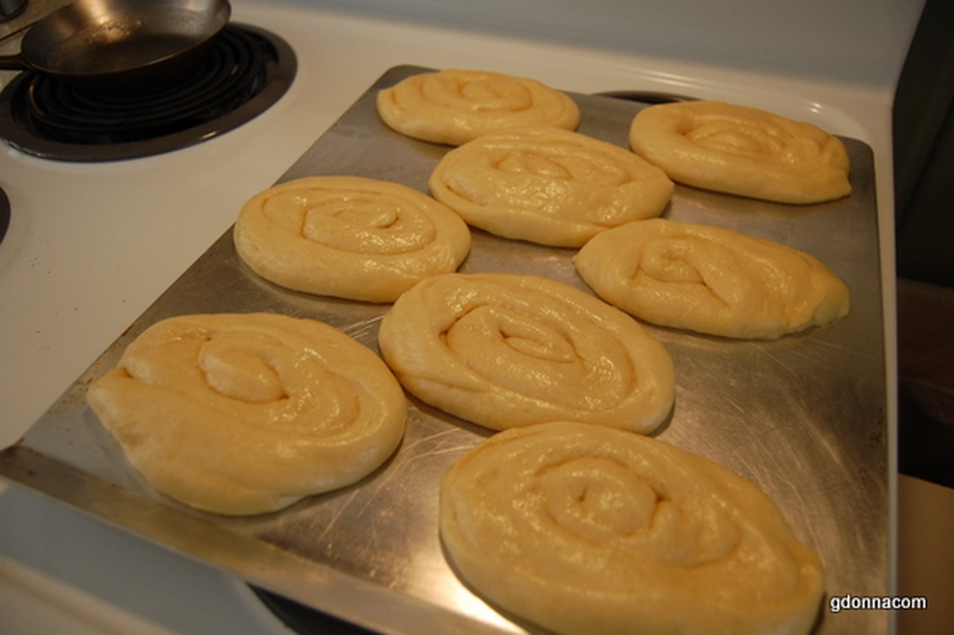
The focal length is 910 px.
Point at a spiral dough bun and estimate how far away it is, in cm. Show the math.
Pixel: (250, 409)
Opposite edges: (88, 399), (406, 416)
Apparent size = sqrt((406 - 88)**2 + (416 - 399)**2) = 318 px
Real size ~ 13.0 cm
Depth = focal length * real size / apparent size = 910 * 13.0 / 318 = 37.2 cm
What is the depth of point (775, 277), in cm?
43.7
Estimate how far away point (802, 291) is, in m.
0.430
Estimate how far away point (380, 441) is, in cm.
36.6
